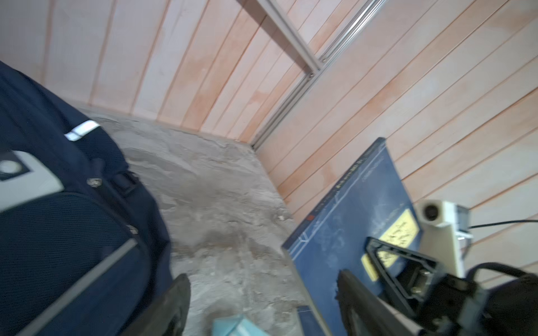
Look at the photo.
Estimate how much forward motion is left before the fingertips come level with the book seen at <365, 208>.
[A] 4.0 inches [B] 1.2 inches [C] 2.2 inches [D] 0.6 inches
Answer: A
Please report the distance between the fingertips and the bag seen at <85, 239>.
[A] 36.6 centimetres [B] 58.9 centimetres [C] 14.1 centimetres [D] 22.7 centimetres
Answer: D
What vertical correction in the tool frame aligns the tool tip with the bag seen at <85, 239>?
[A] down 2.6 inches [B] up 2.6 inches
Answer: A
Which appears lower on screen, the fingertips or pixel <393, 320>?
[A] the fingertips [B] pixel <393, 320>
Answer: B
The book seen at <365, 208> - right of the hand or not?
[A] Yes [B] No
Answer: A
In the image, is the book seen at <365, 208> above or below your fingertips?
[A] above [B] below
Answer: A
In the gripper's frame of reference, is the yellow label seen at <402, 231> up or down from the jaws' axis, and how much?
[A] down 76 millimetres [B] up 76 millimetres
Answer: A
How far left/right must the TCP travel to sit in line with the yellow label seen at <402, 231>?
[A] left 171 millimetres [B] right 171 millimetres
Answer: B
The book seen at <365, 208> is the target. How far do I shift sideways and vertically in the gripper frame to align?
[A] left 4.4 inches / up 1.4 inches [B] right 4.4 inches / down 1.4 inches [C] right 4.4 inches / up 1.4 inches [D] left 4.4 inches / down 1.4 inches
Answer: B
